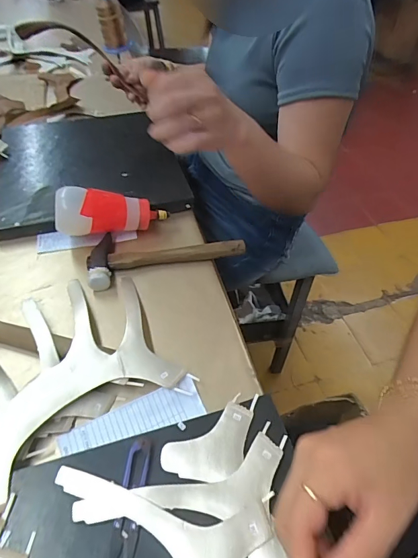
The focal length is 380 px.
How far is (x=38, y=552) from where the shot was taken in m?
0.30

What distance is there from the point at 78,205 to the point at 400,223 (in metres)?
1.48

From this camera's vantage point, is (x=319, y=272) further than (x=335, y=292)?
No

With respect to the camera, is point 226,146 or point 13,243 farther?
point 13,243

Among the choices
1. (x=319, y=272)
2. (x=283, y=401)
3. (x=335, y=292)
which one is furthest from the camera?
(x=335, y=292)

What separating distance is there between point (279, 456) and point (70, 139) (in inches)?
24.37

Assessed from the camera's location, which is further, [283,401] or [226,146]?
[283,401]

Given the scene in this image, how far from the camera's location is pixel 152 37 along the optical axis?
7.164 ft

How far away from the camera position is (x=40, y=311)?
0.46m

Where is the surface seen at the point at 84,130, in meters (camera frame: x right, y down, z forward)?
(-0.236, -0.281, 0.715)

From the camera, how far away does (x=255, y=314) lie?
3.644 feet

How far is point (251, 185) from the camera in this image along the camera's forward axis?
0.48 m

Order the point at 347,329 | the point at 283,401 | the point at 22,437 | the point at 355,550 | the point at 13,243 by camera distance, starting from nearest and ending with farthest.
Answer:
the point at 355,550 < the point at 22,437 < the point at 13,243 < the point at 283,401 < the point at 347,329

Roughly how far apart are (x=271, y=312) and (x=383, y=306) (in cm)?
52.7

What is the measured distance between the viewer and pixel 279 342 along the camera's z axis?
3.574 feet

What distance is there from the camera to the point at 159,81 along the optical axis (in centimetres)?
33.0

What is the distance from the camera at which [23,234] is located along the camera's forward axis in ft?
1.81

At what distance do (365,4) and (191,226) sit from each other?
366 millimetres

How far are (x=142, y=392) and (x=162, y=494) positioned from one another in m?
0.11

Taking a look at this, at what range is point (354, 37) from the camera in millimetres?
557

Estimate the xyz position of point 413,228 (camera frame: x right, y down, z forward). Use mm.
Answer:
(850, -211, 1604)

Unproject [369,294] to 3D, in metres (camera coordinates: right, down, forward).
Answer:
(0.621, 0.058, 1.500)

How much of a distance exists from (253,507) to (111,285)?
0.31 m
